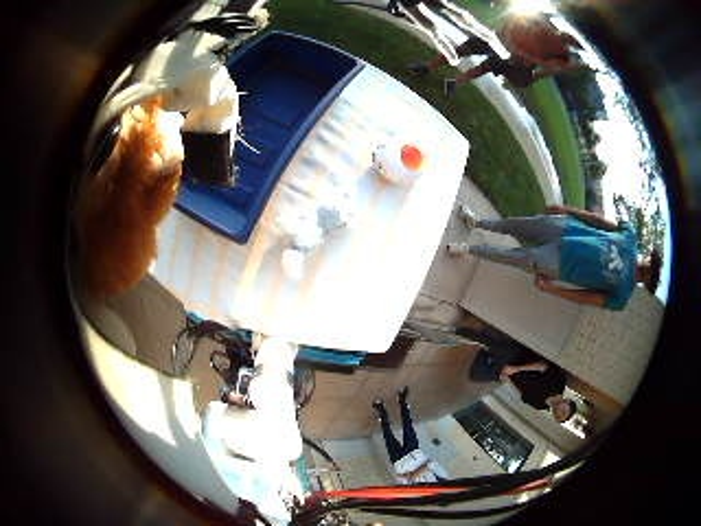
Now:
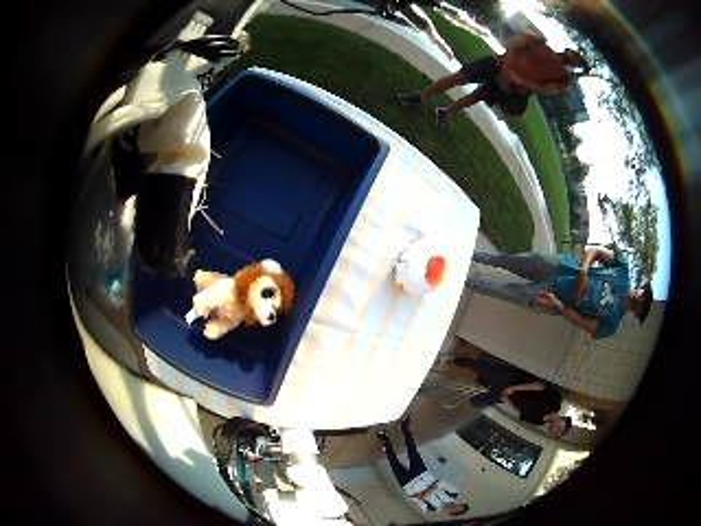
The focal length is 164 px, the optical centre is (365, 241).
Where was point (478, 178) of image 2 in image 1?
[488, 150]
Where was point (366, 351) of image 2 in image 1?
[349, 238]
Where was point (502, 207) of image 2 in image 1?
[514, 184]
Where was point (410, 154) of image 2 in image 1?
[395, 84]
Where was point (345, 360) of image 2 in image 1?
[327, 243]
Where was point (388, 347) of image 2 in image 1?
[372, 240]
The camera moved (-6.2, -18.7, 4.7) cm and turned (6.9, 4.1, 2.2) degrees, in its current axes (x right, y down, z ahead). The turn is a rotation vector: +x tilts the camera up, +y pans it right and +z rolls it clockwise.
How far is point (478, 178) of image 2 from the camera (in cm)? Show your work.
Same point in image 1: (488, 150)
Lens distortion: too large to triangulate
Depth by eye ≈ 160.7 cm
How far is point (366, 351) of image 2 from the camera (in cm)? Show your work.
Same point in image 1: (349, 238)
Lens distortion: too large to triangulate
Depth by eye ≈ 29.6 cm
